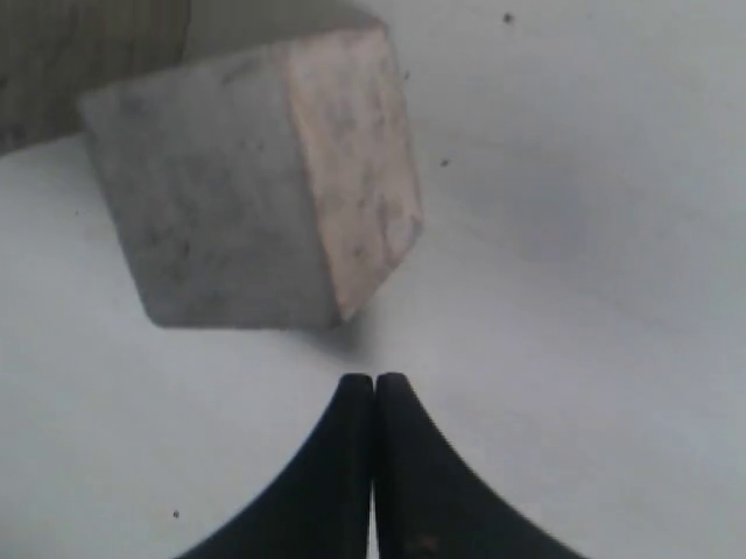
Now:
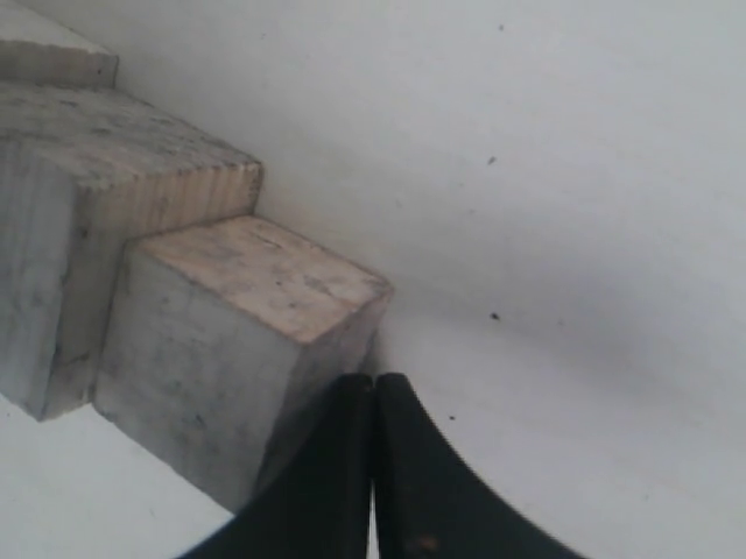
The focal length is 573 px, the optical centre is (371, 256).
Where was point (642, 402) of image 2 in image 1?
[669, 120]
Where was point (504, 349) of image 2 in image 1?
[507, 70]
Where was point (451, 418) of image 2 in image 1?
[440, 166]
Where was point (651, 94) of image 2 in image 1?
out of view
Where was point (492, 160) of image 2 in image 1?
out of view
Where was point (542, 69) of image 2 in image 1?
out of view
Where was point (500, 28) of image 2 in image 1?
out of view
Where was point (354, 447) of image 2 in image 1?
on the gripper
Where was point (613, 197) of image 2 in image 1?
out of view
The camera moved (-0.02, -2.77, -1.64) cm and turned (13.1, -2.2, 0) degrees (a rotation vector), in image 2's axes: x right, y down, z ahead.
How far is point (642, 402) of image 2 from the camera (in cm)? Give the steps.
Match in image 1: (669, 120)
Lens distortion: small
Corrected for the turn = (669, 120) rotated by (-13.1, 2.2, 0) degrees = (689, 252)
Parallax in y = 252 - 402 = -150 px
Pixels from centre = 252 - 256 = -4 px
Depth = (focal length * move down - pixels from centre * move ahead) / parallax = (573 * (-2.77) - (-4) * (-1.64)) / (-150) = (-1587.21 - 6.56) / (-150) = -1593.77 / (-150) = 10.6 cm
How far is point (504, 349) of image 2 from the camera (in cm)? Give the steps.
Match in image 1: (507, 70)
Lens distortion: small
Corrected for the turn = (507, 70) rotated by (-13.1, 2.2, 0) degrees = (524, 206)
Parallax in y = 206 - 349 = -143 px
Pixels from centre = 206 - 256 = -50 px
Depth = (focal length * move down - pixels from centre * move ahead) / parallax = (573 * (-2.77) - (-50) * (-1.64)) / (-143) = (-1587.21 - 82) / (-143) = -1669.21 / (-143) = 11.7 cm
